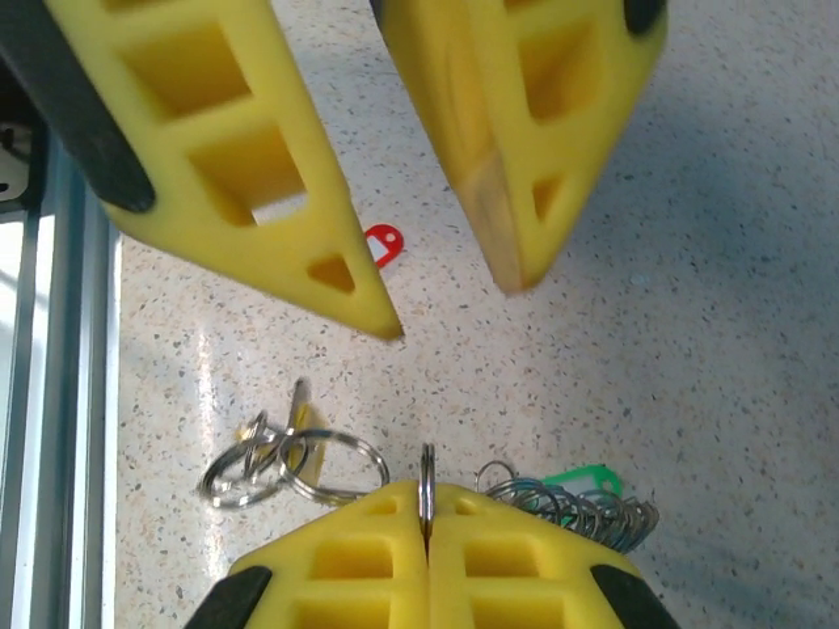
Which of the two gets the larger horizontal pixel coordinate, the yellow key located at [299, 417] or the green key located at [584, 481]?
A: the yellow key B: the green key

B

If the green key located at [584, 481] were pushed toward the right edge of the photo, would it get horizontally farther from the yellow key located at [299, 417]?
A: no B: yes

B

